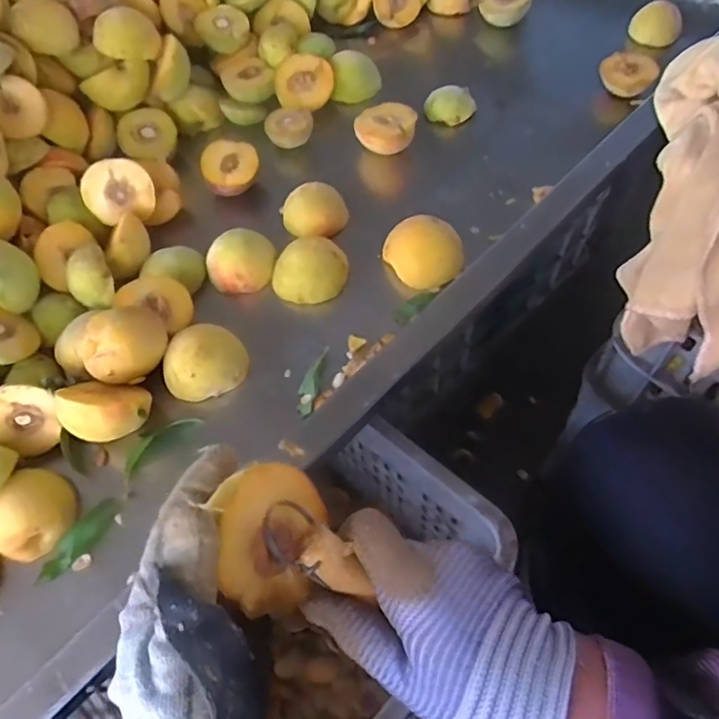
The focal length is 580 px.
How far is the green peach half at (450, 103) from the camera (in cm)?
62.1
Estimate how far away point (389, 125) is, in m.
0.585
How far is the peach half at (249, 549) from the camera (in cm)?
29.9
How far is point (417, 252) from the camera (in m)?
0.474
